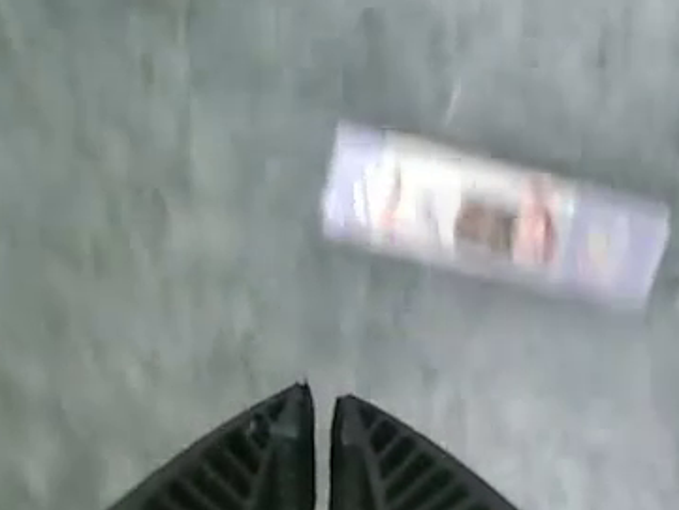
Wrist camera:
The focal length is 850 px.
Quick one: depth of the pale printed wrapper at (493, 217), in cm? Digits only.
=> 15.4
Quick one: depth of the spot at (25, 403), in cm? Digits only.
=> 18.3
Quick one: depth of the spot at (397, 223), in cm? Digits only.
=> 15.4
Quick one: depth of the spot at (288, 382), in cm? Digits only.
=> 17.6
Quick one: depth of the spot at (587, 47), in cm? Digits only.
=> 16.0
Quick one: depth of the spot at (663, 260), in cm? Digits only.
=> 16.3
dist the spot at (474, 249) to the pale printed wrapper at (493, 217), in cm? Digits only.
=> 0.7
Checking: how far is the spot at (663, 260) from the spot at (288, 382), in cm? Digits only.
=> 7.9
